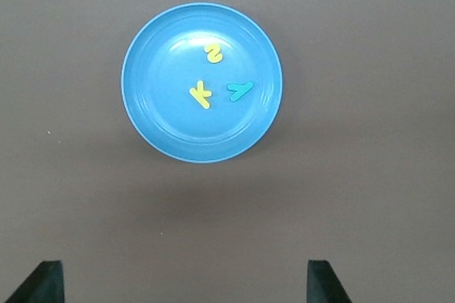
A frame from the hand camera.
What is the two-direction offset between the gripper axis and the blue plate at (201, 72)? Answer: 0.5cm to the left and 8.3cm up
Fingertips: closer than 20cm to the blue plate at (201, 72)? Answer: no
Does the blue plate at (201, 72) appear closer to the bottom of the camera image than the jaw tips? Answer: no
